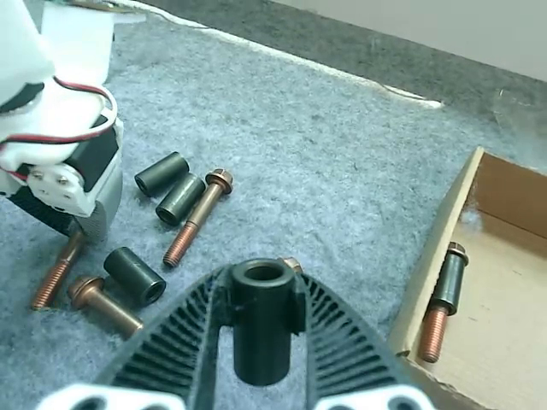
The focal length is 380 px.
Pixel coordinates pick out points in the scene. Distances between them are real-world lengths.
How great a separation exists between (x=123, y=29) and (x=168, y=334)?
1.313ft

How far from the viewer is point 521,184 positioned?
0.819 ft

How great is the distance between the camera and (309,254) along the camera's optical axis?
0.817ft

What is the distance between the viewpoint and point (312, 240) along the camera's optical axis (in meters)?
0.256

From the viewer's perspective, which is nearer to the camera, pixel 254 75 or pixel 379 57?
pixel 254 75

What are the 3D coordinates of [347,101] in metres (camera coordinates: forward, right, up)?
(0.353, 0.059, 0.096)

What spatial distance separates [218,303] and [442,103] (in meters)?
0.328

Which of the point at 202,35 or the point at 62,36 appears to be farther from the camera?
the point at 202,35

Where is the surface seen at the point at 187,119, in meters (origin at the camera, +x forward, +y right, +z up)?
(0.319, -0.079, 0.072)

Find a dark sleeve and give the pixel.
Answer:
[258, 334]

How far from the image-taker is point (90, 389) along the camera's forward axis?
0.225 ft

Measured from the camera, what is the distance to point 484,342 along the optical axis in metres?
0.220

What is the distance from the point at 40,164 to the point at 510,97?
1.302 ft

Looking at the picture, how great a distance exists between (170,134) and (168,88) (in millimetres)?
61

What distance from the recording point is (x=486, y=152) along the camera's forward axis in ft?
0.808

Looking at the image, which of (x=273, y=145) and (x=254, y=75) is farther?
(x=254, y=75)

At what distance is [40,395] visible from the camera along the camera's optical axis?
7.41 inches

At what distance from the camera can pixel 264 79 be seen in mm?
363
